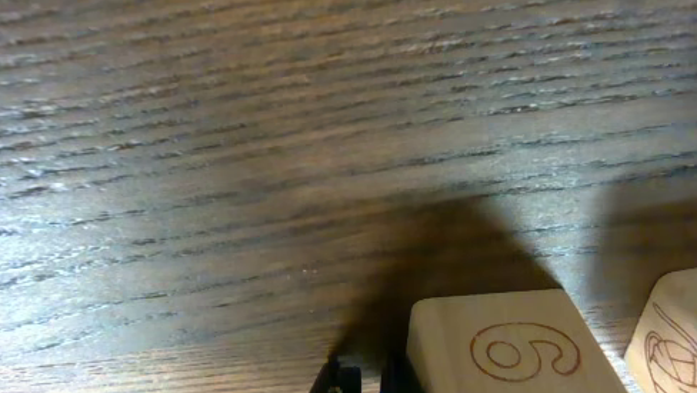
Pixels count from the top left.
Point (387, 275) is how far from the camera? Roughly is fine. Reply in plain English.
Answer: 8 cm from the camera.
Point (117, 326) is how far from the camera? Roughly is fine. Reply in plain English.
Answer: 8 cm from the camera.
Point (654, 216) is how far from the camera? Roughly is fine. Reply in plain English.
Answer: 8 cm from the camera.
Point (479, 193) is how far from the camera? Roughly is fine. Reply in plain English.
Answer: 7 cm from the camera.
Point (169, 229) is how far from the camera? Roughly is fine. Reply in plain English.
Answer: 7 cm from the camera.
